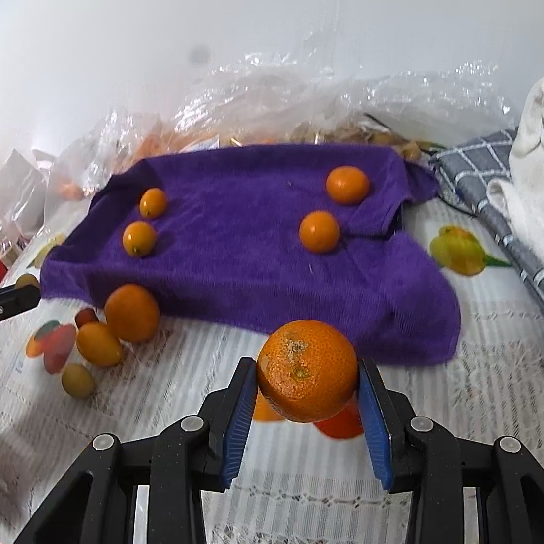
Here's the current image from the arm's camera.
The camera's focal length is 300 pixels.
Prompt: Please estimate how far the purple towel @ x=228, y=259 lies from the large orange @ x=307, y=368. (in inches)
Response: It's about 6.4 in.

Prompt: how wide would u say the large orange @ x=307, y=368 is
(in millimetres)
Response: Around 37 mm, I'd say.

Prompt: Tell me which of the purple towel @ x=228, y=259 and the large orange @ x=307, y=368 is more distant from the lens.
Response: The purple towel, I'd say.

